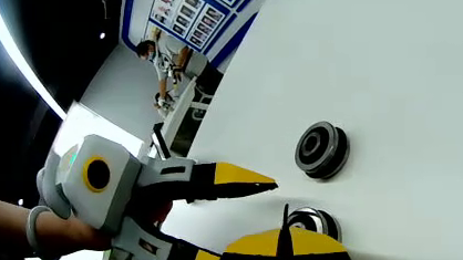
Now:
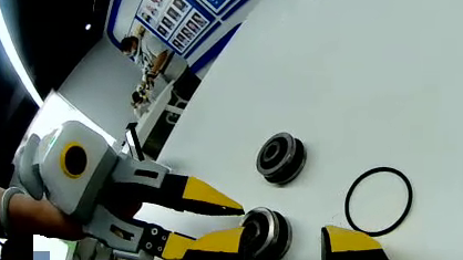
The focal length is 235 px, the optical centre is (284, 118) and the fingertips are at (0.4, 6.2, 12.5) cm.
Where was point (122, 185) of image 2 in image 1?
[150, 187]
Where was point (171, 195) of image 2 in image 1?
[201, 185]
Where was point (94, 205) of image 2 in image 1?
[122, 217]
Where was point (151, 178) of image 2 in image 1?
[178, 173]
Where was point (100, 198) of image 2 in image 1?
[127, 210]
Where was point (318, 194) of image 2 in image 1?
[365, 187]
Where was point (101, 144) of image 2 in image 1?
[122, 154]
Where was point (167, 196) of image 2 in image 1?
[198, 187]
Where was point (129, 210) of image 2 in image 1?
[158, 216]
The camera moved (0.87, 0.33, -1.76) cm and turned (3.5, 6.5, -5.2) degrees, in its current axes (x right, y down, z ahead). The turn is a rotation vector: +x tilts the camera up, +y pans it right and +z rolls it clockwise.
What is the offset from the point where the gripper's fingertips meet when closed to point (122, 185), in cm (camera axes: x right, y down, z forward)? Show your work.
Same point in image 1: (150, 187)
Lens distortion: too large to triangulate
Estimated depth ≈ 15.9 cm
Right of the camera ≈ -13.8 cm
Down from the camera ≈ 5.7 cm
From the fingertips = (right, down, depth) - fingertips = (-13.8, 5.7, 15.9) - (0.4, 6.2, 12.5) = (-14.2, -0.5, 3.4) cm
If I closed now, would that point be between the fingertips? no
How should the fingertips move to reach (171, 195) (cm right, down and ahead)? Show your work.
Same point in image 1: (201, 185)
Lens distortion: too large to triangulate
Estimated depth ≈ 15.6 cm
Right of the camera ≈ -8.6 cm
Down from the camera ≈ 5.8 cm
From the fingertips = (right, down, depth) - fingertips = (-8.6, 5.8, 15.6) - (0.4, 6.2, 12.5) = (-9.0, -0.4, 3.1) cm
If I closed now, would that point be between the fingertips? no
